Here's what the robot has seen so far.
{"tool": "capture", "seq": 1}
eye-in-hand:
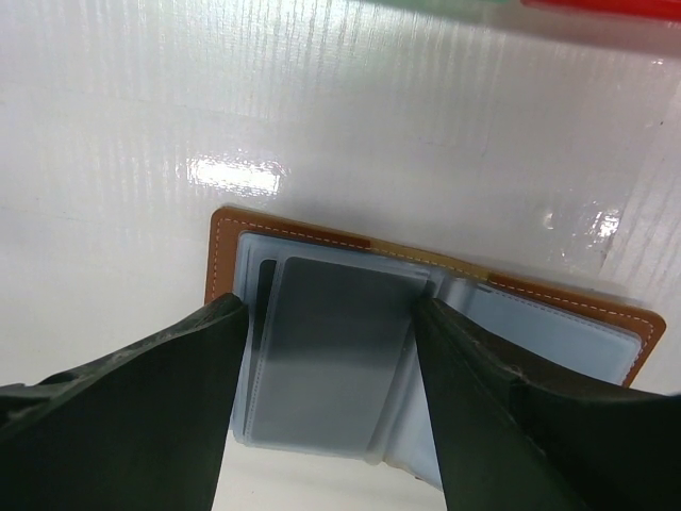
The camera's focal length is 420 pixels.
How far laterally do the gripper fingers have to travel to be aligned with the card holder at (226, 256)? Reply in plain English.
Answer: The left/right displacement of the card holder at (226, 256) relative to the tool tip is 3.9 centimeters to the left.
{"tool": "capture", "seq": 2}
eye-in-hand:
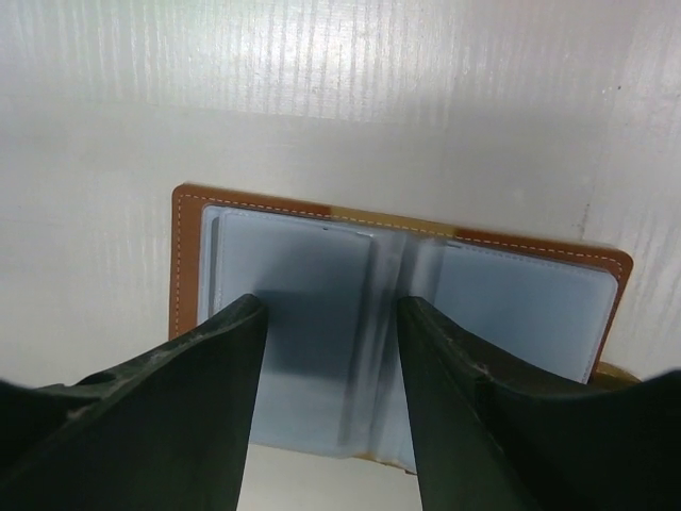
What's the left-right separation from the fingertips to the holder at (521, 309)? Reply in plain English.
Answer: The arm's lateral step to align the jaws with the holder at (521, 309) is 6.4 centimeters to the right.
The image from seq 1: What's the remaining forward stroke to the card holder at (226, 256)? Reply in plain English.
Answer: In the gripper's forward direction, the gap from the tips to the card holder at (226, 256) measures 1.6 centimeters.
